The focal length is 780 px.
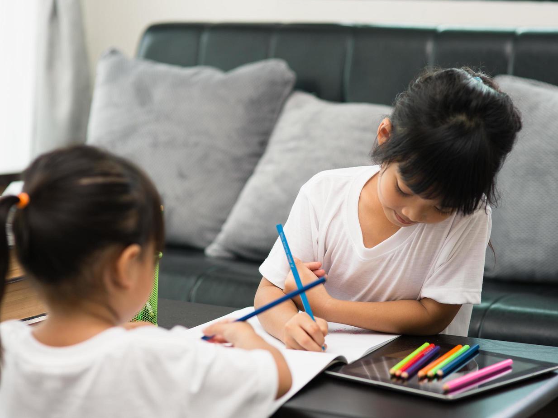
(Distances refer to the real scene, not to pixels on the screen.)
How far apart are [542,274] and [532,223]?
0.13 metres

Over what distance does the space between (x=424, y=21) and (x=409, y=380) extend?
1.97m

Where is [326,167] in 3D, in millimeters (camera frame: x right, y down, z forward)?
(131, -113, 2129)

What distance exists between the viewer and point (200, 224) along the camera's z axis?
7.59 ft

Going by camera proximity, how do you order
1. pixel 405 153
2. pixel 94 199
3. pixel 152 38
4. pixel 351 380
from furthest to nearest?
pixel 152 38
pixel 405 153
pixel 351 380
pixel 94 199

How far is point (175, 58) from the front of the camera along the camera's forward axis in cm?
269

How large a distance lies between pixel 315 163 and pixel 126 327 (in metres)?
1.26

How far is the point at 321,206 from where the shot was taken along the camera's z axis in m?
1.28

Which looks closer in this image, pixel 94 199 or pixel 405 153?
pixel 94 199

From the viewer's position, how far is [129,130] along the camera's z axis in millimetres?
2435

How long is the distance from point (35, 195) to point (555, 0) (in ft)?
6.89

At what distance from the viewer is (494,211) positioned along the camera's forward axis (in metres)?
2.02

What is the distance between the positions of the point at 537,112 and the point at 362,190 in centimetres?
94

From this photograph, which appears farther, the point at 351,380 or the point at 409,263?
the point at 409,263

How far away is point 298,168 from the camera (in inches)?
85.2

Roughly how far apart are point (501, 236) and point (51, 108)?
182 centimetres

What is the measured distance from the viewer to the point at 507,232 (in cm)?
199

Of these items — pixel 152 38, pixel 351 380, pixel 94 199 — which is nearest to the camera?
pixel 94 199

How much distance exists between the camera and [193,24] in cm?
271

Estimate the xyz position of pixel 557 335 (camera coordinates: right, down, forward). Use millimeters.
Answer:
(588, 266, 1624)

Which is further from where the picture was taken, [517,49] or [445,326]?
[517,49]

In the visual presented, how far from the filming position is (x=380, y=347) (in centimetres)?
102

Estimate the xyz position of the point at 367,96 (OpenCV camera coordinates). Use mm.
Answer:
(274, -350, 2394)
